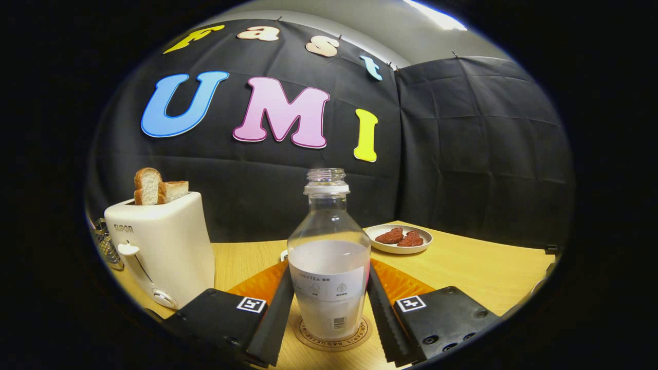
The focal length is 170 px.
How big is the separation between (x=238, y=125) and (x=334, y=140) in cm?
36.4

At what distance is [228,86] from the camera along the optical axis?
353 millimetres

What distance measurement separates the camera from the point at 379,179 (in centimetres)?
82.6

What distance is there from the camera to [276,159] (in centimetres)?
49.6

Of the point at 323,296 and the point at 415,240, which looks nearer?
the point at 323,296

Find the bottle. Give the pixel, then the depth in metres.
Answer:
(329, 267), 0.095 metres

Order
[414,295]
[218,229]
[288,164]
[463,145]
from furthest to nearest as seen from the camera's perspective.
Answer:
[463,145], [288,164], [218,229], [414,295]

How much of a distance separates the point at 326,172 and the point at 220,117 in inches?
18.77

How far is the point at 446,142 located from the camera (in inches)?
31.11

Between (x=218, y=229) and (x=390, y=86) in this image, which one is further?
(x=390, y=86)

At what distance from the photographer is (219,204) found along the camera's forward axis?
0.39 metres

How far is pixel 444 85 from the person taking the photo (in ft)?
2.33

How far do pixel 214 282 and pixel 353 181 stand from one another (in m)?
0.64

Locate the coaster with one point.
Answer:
[334,345]

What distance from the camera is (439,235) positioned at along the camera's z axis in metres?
0.49

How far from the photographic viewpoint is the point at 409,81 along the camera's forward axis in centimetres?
90.6

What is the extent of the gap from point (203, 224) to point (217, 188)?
213mm

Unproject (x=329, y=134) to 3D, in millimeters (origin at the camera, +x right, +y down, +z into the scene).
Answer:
(-18, -253, 612)

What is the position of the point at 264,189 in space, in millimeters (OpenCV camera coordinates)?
(-210, -7, 479)
